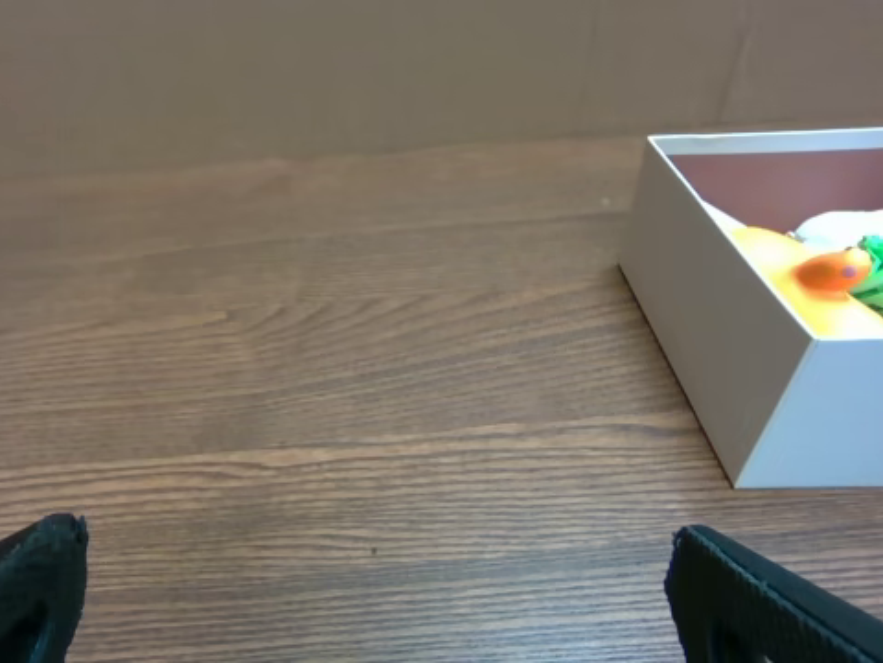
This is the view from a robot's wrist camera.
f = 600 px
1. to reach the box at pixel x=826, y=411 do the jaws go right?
Yep
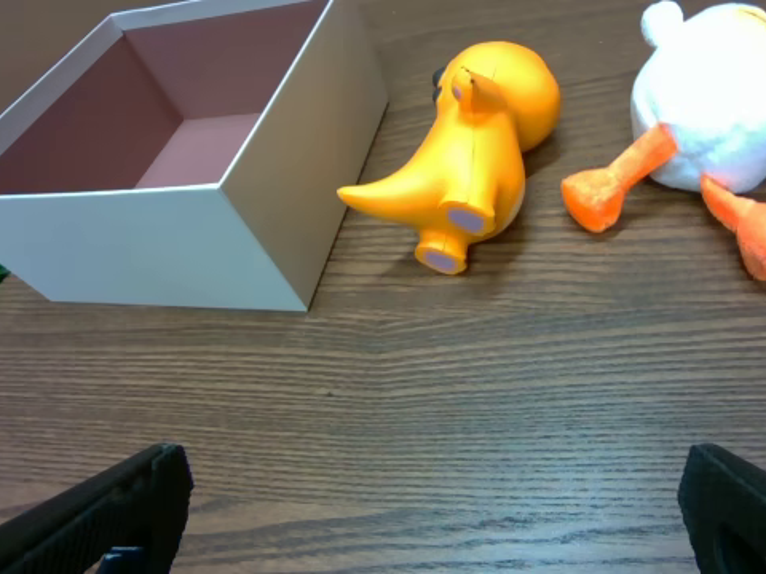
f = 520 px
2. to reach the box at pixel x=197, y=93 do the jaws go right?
Nope
